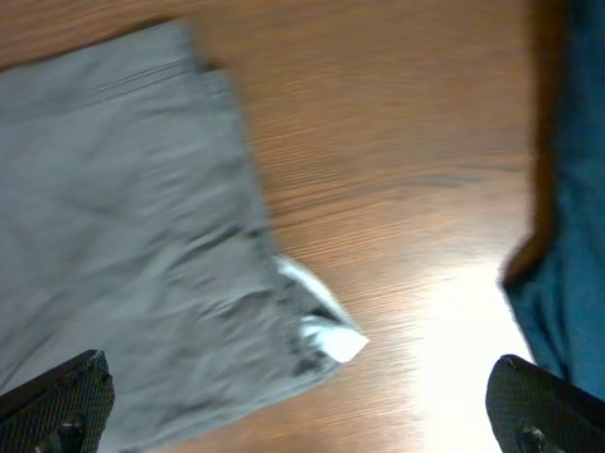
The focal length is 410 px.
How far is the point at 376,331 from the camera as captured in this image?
34.1cm

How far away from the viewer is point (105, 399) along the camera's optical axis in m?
0.093

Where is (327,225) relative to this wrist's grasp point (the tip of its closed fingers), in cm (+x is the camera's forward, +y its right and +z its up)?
(23.0, 2.1, 3.5)

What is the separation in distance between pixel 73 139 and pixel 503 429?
32.7 cm

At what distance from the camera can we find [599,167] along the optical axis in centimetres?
29.4

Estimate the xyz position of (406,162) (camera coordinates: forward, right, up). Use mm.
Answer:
(319, 81, 50)

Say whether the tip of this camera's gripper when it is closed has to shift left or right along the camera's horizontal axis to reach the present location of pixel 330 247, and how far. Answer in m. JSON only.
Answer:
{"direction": "right", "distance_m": 0.024}

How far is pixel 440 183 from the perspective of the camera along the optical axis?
1.059 ft

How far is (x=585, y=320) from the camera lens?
12.80 inches

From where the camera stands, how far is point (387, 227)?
1.072 feet

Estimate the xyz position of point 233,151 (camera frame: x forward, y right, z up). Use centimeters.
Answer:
(31.2, -5.2, 5.7)

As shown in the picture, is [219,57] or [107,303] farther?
[107,303]

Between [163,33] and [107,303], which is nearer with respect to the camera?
[163,33]

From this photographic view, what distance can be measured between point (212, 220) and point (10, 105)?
174 millimetres

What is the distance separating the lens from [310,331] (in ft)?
1.027

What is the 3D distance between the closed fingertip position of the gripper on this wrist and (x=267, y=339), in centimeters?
22.0

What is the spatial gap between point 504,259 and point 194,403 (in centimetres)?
27.5

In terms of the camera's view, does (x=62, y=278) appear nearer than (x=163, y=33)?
No

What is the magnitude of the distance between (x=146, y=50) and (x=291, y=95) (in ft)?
0.364

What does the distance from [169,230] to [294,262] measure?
10.1 centimetres

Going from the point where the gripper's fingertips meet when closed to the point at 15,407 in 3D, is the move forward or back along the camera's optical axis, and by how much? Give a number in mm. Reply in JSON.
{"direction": "back", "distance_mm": 30}

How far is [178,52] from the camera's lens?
0.299 m

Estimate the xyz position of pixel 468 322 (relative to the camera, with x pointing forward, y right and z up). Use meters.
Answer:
(0.343, 0.139, -0.081)

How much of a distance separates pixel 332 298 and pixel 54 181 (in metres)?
0.236

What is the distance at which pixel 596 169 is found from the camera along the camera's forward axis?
29.5cm
